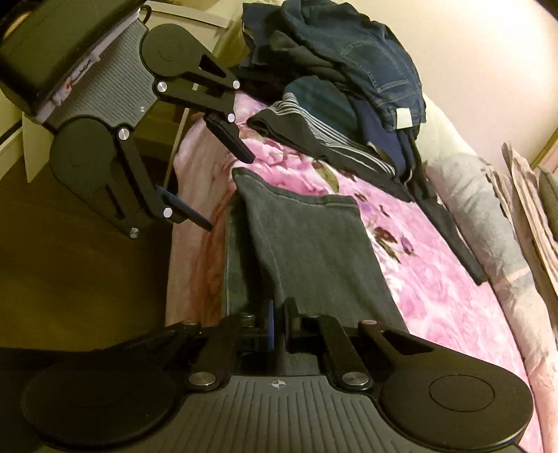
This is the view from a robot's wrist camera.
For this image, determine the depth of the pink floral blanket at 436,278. 0.299 m
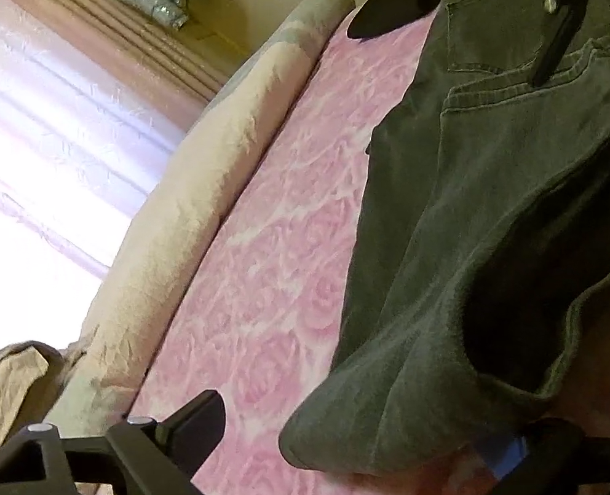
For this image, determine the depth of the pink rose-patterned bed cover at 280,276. 0.514 m
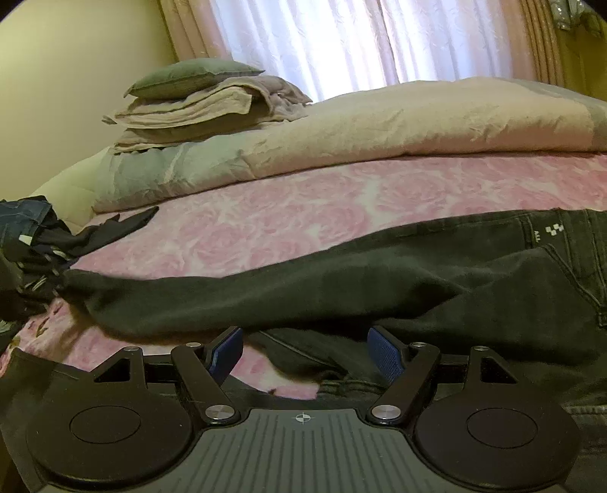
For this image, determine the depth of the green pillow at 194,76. 0.725 m
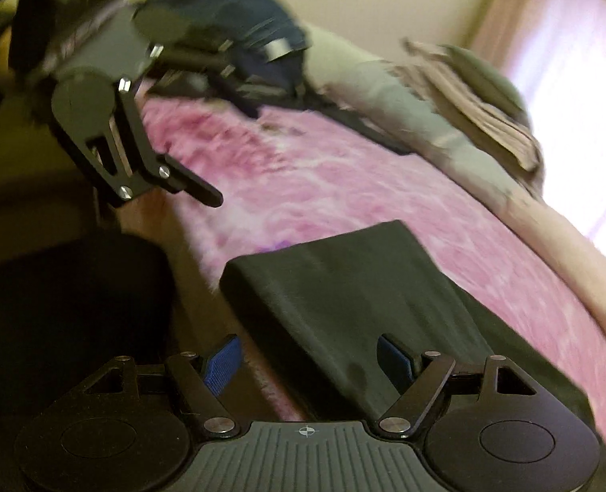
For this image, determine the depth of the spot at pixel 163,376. 0.078 m
